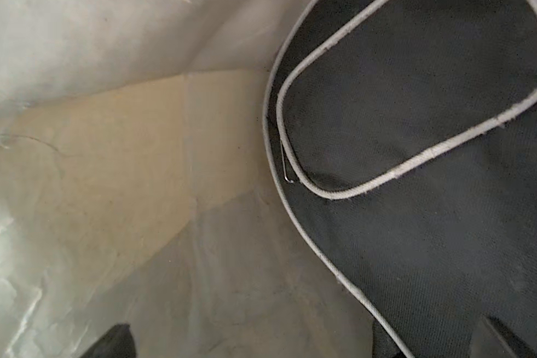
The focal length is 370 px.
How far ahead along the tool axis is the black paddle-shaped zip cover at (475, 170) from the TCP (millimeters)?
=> The black paddle-shaped zip cover at (475, 170): 98 mm.
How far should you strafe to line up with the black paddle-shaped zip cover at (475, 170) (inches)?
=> Something like 3.6 in right.
